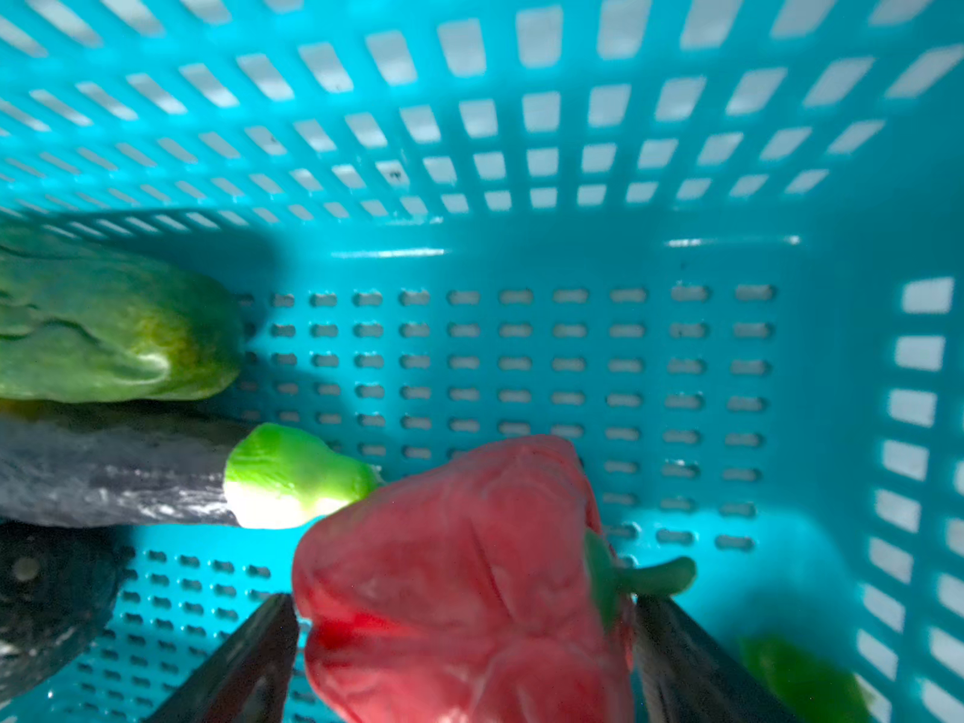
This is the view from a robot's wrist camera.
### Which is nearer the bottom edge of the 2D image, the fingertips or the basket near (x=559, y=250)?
The fingertips

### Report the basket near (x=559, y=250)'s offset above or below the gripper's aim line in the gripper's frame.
Up: 66 mm

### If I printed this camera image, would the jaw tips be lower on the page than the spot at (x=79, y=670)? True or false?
False

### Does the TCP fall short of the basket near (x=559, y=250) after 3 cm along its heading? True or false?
True

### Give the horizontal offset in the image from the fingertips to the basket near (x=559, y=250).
Right: 29 mm

